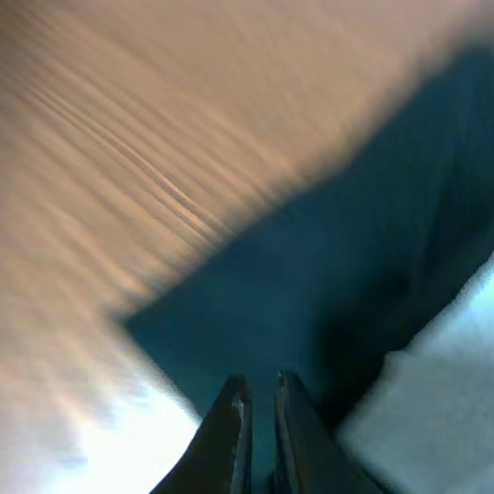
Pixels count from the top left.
The approach-axis offset between the TCP and the black fabric at pixel 320,292 is 0.06 meters.
The black fabric at pixel 320,292 is positioned to the gripper's right.
